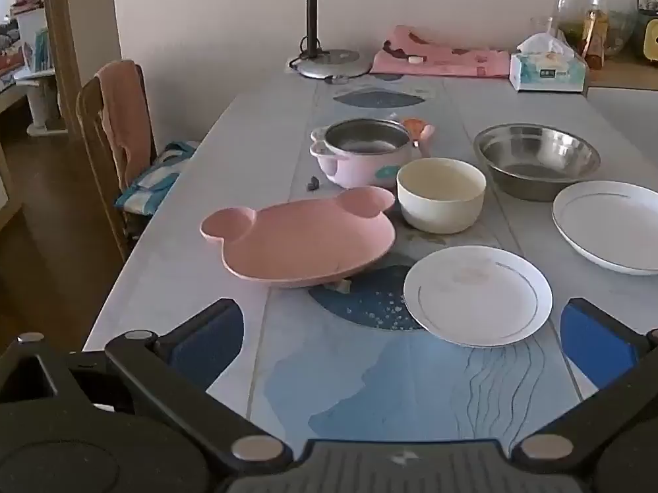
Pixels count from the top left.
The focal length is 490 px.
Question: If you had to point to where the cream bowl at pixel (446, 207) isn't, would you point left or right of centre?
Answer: Left

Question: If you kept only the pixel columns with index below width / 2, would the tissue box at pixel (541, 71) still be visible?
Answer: No

